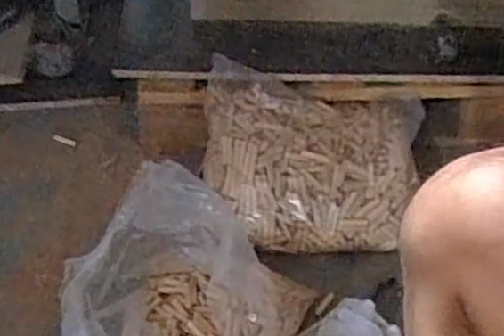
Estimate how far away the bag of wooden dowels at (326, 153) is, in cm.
95.4
